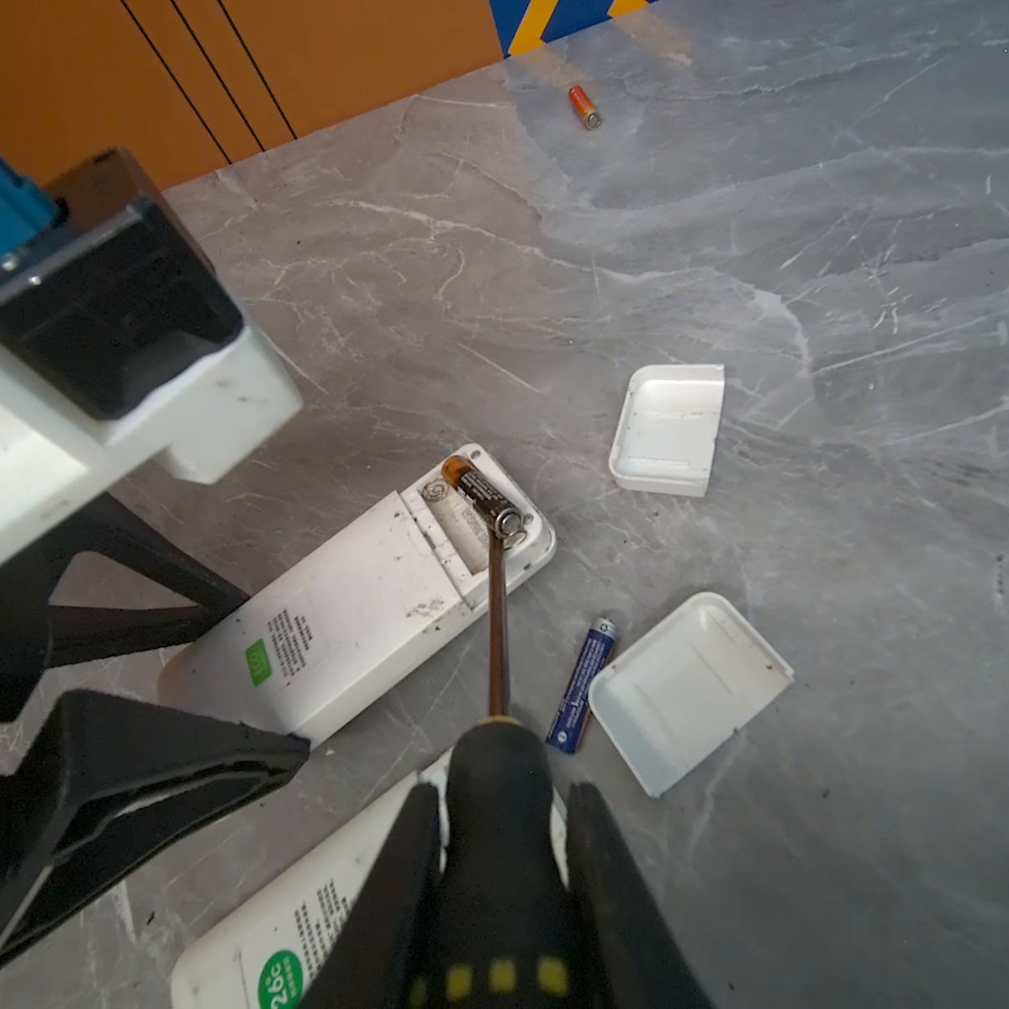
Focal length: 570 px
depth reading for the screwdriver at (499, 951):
62mm
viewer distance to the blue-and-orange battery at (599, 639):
191mm
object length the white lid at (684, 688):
56mm
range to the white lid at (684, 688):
181mm
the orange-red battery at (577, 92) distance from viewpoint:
383mm
